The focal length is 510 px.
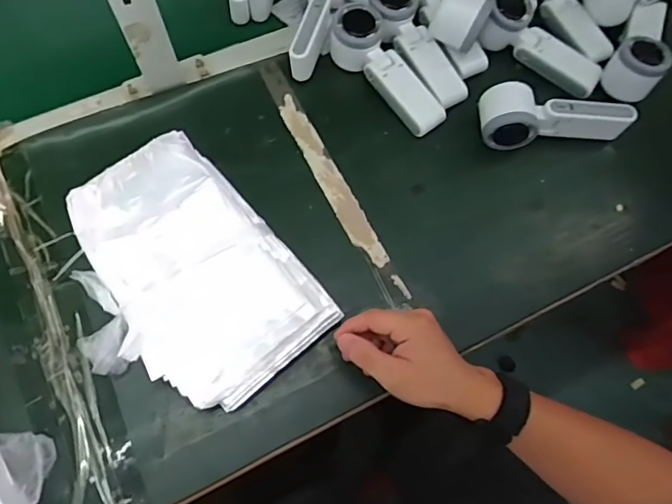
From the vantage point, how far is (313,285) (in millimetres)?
483

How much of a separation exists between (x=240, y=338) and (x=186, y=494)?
14.3cm

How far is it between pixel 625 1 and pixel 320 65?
368 mm

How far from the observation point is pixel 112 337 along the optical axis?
46.0cm

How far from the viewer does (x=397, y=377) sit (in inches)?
16.90

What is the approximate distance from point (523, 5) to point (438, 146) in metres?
0.188

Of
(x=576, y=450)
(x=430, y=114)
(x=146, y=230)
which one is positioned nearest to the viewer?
(x=576, y=450)

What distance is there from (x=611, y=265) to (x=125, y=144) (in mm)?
538

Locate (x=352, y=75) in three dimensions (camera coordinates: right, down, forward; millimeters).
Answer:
(20, -208, 603)

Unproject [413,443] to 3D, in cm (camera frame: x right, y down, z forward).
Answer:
(9.0, 22.4, 59.8)

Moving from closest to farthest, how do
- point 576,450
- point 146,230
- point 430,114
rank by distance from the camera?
point 576,450 → point 146,230 → point 430,114

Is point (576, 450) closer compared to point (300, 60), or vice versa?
point (576, 450)

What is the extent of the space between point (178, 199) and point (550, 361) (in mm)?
1074

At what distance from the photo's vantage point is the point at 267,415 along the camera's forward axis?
46.8cm

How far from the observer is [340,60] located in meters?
0.604

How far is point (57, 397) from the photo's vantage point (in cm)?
46.7

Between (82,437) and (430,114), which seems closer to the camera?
(82,437)

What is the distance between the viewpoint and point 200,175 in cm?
50.2

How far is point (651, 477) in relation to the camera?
0.414 meters

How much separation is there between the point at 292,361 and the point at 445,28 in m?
0.408

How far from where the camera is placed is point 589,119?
0.545m

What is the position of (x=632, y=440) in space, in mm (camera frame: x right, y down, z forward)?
(250, 159, 432)
